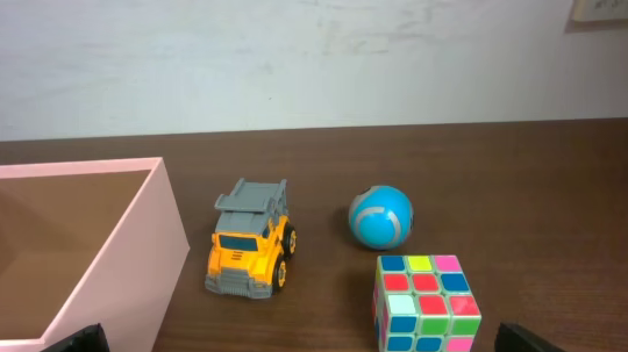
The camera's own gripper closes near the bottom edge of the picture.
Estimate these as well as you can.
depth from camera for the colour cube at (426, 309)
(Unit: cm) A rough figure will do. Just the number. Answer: 23
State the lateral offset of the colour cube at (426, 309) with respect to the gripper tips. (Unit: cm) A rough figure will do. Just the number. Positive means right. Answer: 8
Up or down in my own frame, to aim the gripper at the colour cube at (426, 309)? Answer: down
